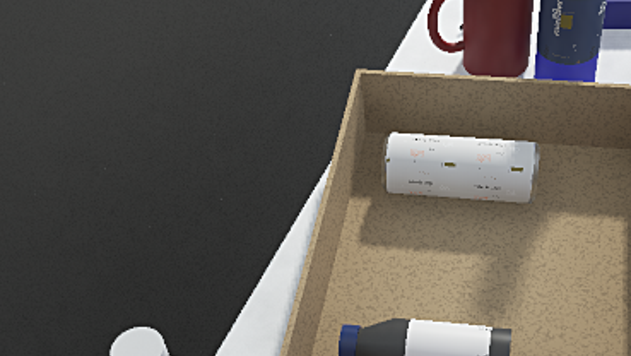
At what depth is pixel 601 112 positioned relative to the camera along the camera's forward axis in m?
0.869

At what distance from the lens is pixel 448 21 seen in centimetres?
105.7

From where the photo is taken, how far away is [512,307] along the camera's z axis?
0.781 meters

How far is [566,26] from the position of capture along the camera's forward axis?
89.7 centimetres

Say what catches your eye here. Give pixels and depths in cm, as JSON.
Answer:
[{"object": "mug", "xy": [491, 11], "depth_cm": 92.3}, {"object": "bottle", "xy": [430, 353], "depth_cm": 70.8}, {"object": "can", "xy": [460, 166], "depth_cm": 83.4}]

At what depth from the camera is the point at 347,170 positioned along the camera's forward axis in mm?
867

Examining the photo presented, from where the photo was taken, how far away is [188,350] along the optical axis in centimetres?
181.4

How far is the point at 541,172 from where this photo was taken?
884 mm

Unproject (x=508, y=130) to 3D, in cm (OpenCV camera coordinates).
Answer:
(17.9, -4.3, 90.7)

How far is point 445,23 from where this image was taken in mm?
1056
